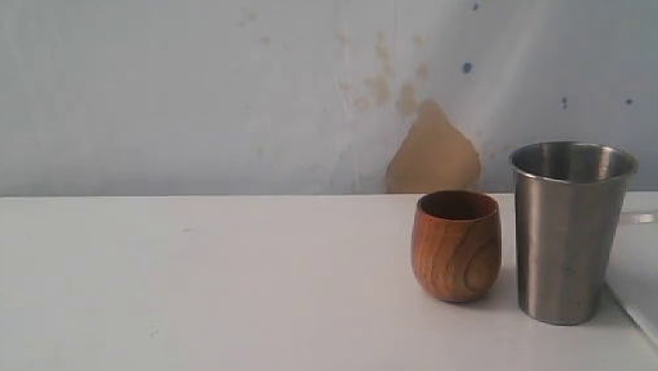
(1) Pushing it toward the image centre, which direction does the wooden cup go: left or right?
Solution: left
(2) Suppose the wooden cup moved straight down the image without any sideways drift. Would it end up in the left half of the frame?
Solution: no
